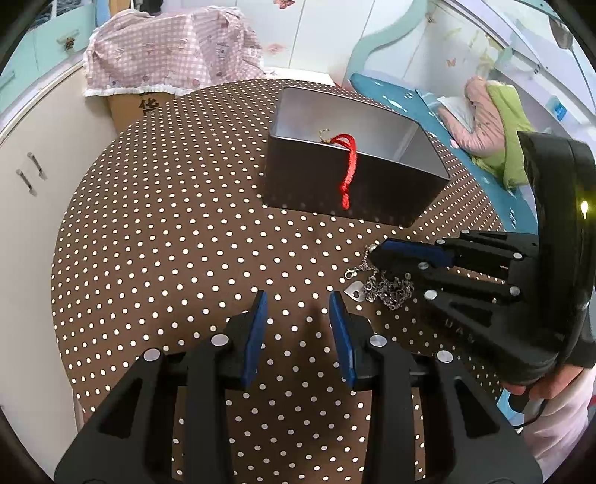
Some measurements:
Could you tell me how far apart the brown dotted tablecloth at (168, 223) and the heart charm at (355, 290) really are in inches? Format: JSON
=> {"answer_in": 6.1}
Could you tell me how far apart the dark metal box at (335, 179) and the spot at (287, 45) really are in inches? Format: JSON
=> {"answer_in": 58.2}
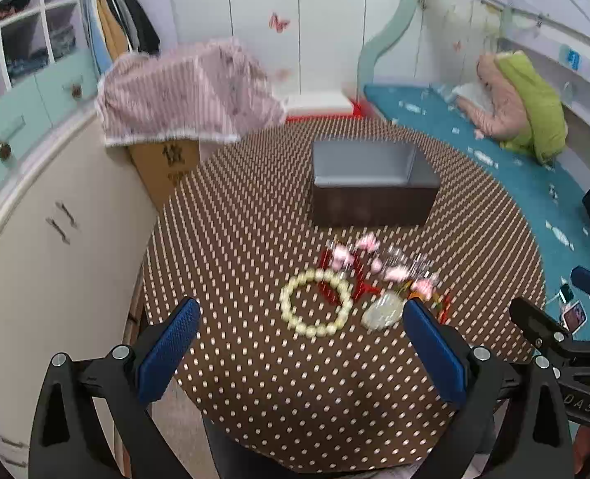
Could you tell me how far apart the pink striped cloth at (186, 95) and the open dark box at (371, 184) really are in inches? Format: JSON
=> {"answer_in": 33.8}
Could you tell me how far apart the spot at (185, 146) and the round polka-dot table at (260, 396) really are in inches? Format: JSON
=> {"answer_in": 40.4}
